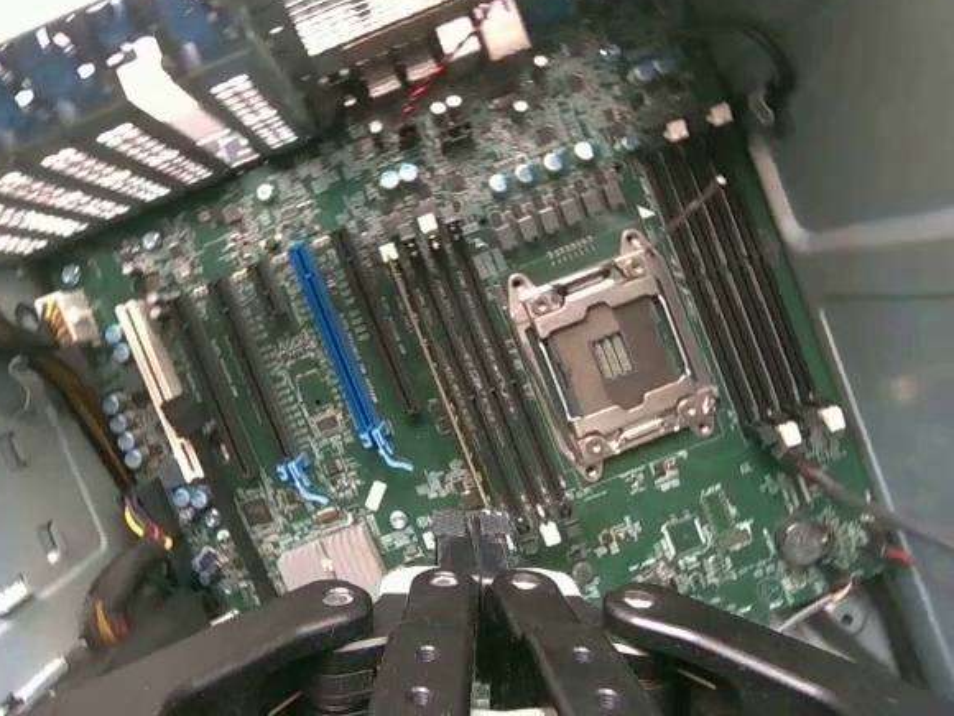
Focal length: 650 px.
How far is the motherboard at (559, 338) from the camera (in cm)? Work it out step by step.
Real span: about 30.5 cm
Edge pixels: (171, 502), (780, 245)
Span in the image = sqrt((780 - 171)^2 + (502 - 245)^2) = 661 px
Distance = focal length * real span / span in the image = 650 * 30.5 / 661 = 30.0 cm
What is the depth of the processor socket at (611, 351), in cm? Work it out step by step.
Real span: about 8.3 cm
Edge pixels: (581, 272), (646, 441)
Span in the image = sqrt((646 - 581)^2 + (441 - 272)^2) = 181 px
Distance = focal length * real span / span in the image = 650 * 8.3 / 181 = 29.8 cm
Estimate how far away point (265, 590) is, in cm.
30.5
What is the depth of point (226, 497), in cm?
29.9
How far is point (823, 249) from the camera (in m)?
0.27
